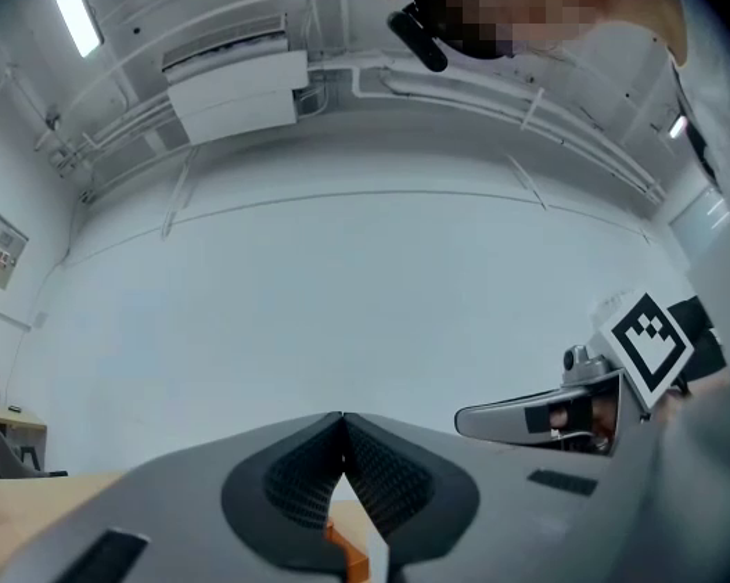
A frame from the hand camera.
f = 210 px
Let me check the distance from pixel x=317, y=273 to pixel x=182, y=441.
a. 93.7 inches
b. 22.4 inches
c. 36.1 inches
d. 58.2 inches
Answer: c
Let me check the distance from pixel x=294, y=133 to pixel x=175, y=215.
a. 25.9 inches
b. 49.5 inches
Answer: b
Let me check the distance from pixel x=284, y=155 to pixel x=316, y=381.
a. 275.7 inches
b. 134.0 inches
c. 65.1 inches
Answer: c
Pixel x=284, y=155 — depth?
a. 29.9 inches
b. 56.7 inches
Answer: b
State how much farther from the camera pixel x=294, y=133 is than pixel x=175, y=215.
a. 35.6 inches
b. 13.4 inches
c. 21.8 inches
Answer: c
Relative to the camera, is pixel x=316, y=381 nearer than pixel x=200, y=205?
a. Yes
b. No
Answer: a
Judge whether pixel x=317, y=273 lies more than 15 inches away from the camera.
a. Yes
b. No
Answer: a
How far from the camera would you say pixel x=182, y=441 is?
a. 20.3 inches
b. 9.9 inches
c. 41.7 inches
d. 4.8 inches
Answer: a
